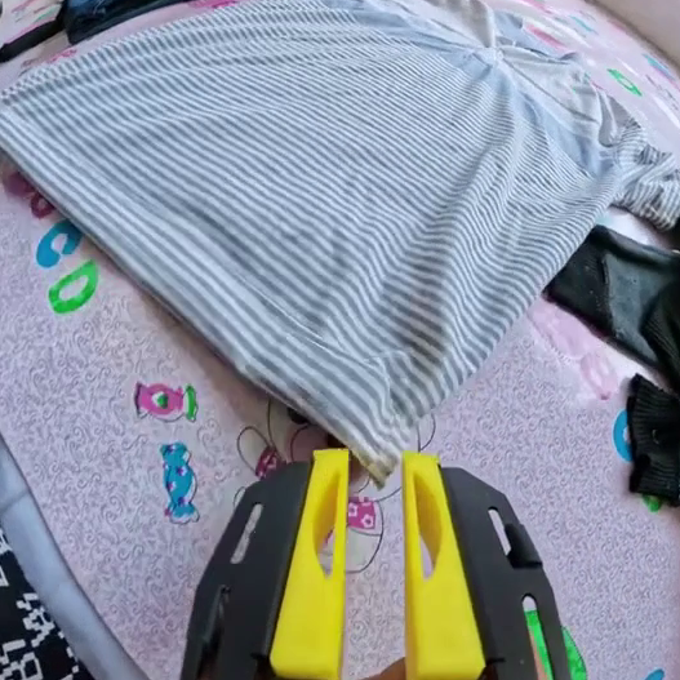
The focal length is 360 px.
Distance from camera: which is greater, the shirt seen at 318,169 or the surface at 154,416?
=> shirt seen at 318,169
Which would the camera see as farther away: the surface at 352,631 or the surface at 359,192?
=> surface at 359,192
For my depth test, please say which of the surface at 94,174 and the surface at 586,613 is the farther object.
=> surface at 94,174
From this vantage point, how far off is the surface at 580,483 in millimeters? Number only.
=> 232
